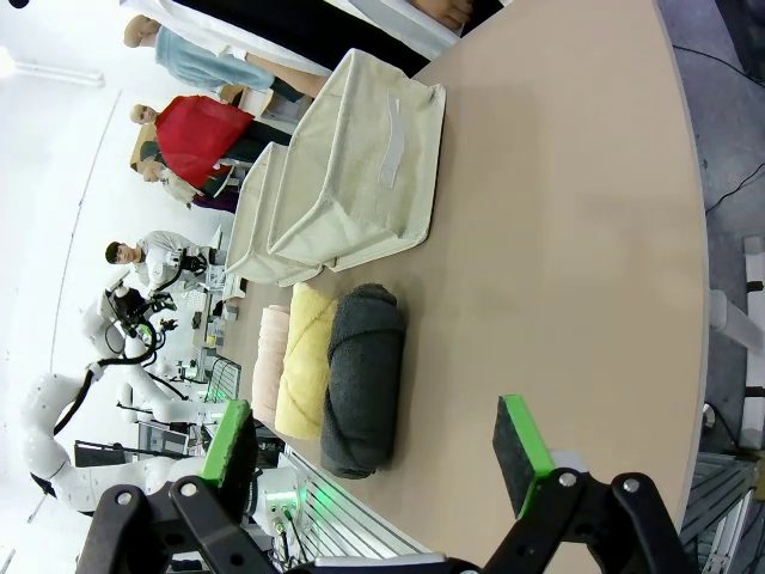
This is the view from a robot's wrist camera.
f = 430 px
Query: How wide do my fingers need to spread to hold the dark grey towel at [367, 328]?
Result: Best guess: 7.4 cm.
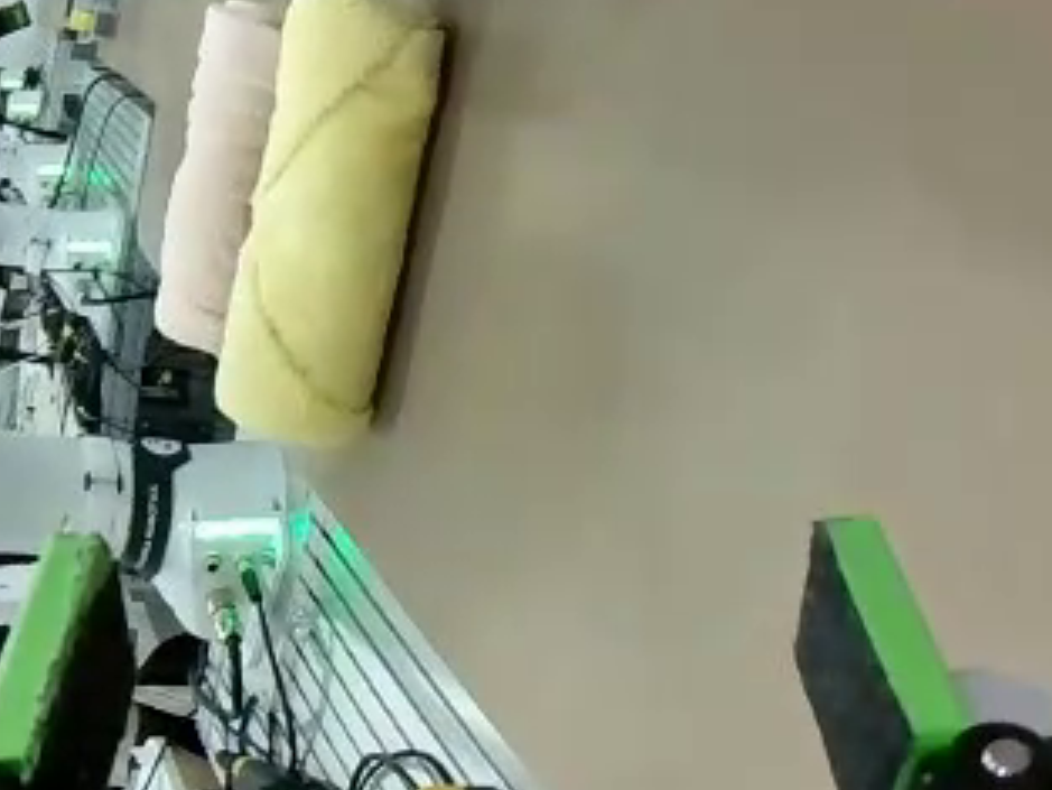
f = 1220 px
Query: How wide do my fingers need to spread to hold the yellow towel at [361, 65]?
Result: Best guess: 7.5 cm.
